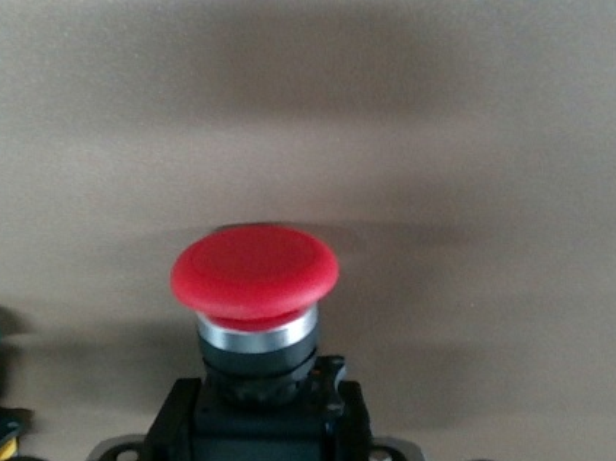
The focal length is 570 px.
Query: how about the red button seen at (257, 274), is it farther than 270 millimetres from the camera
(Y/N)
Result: N
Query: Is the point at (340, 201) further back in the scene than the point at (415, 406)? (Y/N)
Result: N
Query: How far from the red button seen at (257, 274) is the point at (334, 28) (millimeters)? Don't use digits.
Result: Fifty-nine millimetres
